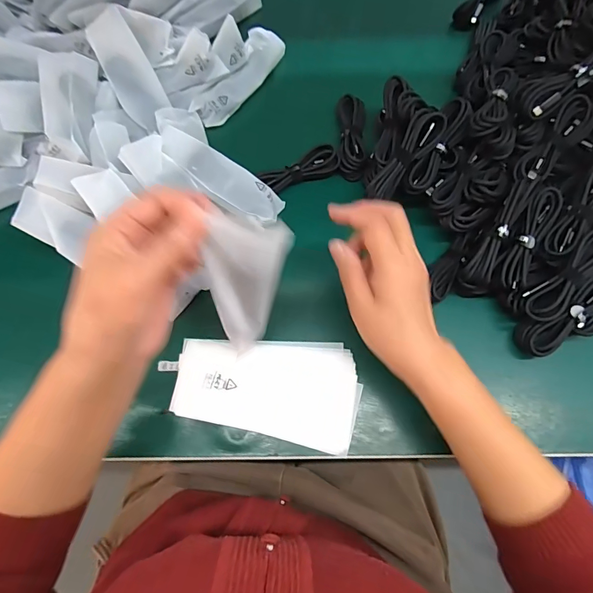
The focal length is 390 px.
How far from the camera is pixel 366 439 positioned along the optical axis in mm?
364

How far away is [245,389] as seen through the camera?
1.256 feet

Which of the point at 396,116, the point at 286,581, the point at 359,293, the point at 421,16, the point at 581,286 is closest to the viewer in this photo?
the point at 286,581

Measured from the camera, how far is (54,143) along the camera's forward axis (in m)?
0.406

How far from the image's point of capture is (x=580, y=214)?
383 millimetres

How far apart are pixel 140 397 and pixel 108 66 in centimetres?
37.4

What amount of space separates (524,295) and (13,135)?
22.03 inches

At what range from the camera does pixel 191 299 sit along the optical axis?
0.401 metres

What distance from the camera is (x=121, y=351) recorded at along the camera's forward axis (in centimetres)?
23.6

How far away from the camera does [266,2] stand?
550mm

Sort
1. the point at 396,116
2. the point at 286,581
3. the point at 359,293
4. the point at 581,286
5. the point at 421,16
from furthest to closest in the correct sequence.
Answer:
the point at 421,16
the point at 396,116
the point at 581,286
the point at 359,293
the point at 286,581

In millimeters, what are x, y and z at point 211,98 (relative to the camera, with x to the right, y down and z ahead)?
(-101, -236, 467)

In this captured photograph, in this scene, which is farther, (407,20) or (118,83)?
(407,20)

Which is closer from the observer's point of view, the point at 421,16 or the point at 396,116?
the point at 396,116

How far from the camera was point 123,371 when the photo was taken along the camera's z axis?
247 mm

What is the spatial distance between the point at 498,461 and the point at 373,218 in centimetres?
19.9

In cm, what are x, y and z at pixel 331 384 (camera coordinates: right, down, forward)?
(3.4, 8.6, 38.3)

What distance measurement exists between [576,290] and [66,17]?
0.647 metres

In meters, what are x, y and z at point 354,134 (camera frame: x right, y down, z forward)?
(0.067, -0.190, 0.458)

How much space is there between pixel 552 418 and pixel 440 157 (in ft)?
0.912

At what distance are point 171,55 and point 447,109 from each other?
1.054ft

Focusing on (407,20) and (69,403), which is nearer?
(69,403)

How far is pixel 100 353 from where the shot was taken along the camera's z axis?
22.9cm
